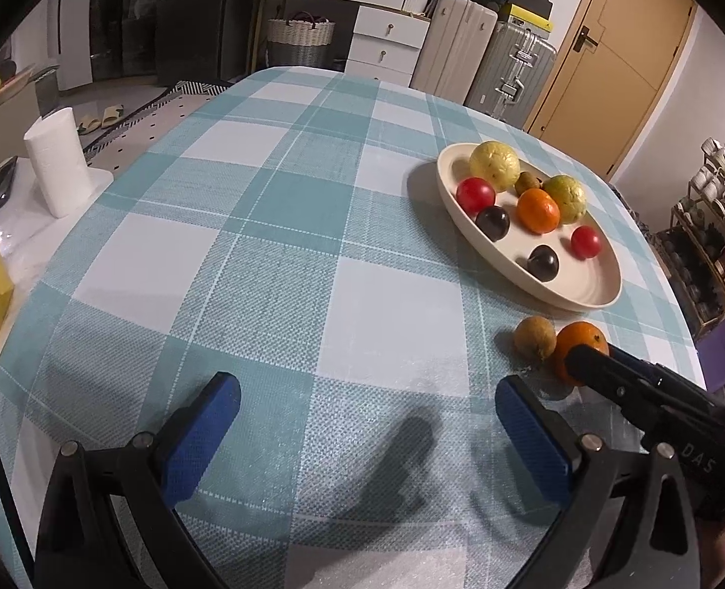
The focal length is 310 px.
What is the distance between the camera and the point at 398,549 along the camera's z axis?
0.12m

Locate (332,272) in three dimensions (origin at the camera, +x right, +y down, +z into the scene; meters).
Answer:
(-0.021, -0.015, 0.210)

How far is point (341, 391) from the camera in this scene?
16.5 centimetres

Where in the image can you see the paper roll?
(60, 161)

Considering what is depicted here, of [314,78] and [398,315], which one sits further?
[314,78]

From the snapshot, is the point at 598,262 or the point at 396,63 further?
the point at 396,63

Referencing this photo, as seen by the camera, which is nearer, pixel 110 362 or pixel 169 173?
pixel 110 362

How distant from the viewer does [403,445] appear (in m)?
0.15

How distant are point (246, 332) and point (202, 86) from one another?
2302 mm

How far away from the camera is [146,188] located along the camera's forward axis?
21.9 cm

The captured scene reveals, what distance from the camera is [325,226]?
0.772ft

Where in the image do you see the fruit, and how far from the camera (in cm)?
(578, 336), 18.2 cm

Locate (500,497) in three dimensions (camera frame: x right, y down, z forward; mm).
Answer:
(82, 123, 141)

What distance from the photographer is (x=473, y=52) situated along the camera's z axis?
1.31m

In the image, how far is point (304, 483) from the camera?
0.13m

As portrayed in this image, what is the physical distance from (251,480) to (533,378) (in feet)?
0.64

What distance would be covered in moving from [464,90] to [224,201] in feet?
6.31

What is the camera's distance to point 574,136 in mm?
1983

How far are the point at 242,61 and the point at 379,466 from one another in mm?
2526
